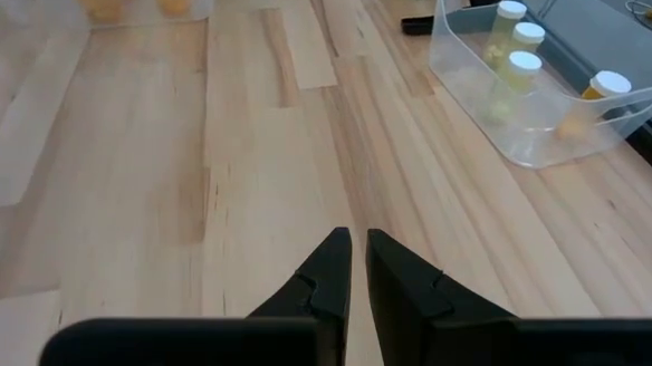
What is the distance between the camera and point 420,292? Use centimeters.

~6.7 centimeters.

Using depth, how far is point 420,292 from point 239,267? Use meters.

~0.202 meters.

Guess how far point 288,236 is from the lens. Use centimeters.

~26.6 centimeters.

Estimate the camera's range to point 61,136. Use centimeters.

~32.3 centimeters.

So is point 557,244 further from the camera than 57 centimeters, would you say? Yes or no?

No.

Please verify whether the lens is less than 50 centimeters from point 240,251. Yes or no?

Yes.

